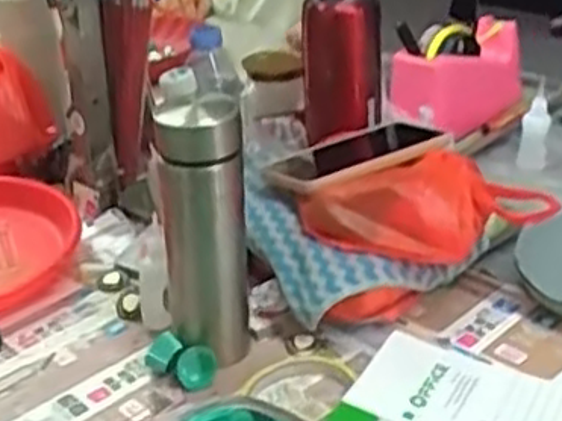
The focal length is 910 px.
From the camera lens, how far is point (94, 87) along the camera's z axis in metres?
0.90

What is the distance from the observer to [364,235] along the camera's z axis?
2.432ft

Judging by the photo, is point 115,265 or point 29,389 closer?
point 29,389

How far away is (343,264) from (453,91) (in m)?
0.41

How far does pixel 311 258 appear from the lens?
744mm

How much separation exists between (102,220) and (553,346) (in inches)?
18.30

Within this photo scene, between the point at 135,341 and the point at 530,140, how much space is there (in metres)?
0.52

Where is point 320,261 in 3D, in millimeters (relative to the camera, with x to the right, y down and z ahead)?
(31, 41, 739)

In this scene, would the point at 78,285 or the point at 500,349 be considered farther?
the point at 78,285

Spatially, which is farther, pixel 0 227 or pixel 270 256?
pixel 0 227

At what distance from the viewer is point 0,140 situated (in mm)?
1036

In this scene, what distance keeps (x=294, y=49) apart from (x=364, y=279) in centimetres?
36.5

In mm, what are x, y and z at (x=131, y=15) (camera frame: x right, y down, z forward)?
(-148, -193, 885)

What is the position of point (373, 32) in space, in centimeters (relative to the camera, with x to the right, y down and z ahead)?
(9.1, -17.7, 90.9)

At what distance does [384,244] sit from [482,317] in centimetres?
12.2

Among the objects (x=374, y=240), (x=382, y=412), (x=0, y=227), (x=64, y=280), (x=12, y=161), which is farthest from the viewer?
(x=12, y=161)

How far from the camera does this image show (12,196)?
961mm

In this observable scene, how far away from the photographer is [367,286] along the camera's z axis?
73.1 cm

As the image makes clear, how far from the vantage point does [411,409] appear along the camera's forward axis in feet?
2.20

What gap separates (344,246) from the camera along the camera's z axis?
742 mm

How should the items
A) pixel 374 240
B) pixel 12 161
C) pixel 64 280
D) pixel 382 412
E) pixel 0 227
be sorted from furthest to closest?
1. pixel 12 161
2. pixel 0 227
3. pixel 64 280
4. pixel 374 240
5. pixel 382 412

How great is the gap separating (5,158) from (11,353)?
1.184ft

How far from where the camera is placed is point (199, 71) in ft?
2.98
